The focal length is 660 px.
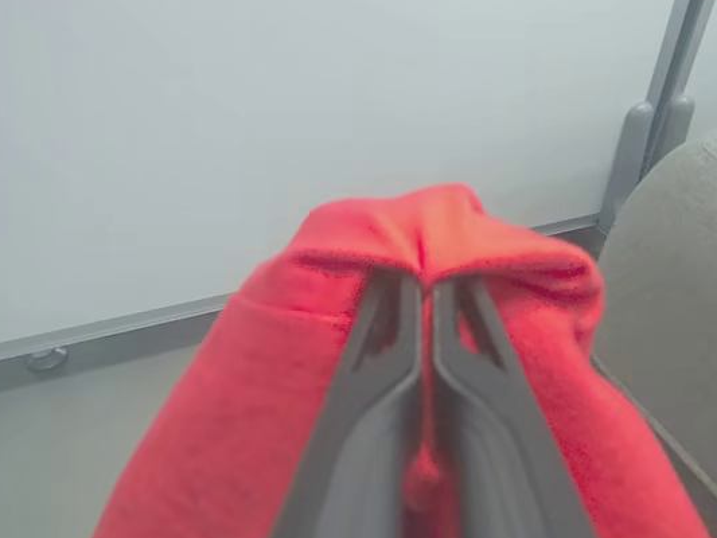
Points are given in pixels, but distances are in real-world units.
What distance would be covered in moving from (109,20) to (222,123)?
125 millimetres

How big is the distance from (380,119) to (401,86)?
38mm

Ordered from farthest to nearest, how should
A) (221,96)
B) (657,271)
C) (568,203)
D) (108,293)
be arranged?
(568,203) → (108,293) → (221,96) → (657,271)

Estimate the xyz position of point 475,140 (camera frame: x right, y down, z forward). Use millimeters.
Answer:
(126, -139, 702)

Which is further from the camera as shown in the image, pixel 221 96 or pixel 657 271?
pixel 221 96

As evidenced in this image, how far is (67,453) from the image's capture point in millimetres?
638

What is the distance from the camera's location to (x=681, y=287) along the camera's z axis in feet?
1.535

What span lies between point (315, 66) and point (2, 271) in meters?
0.316

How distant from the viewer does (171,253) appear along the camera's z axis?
0.649 m

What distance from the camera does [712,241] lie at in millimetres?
441

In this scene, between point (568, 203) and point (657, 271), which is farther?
point (568, 203)

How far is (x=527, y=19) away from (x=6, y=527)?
63.9 centimetres

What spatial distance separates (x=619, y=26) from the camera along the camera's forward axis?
67.2cm

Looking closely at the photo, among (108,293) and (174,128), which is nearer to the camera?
(174,128)

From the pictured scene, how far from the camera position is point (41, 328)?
648mm

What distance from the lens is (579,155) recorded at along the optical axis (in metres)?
0.781

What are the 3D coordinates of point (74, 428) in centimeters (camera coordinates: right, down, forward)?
(-25.8, 14.3, 65.9)

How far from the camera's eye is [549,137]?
0.742m

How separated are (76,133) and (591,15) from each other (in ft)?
1.658

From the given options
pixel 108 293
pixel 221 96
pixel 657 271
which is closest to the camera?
pixel 657 271

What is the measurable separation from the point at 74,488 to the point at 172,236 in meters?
0.226

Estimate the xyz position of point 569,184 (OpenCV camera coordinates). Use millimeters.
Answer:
(267, -105, 811)

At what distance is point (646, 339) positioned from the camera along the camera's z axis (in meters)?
0.512
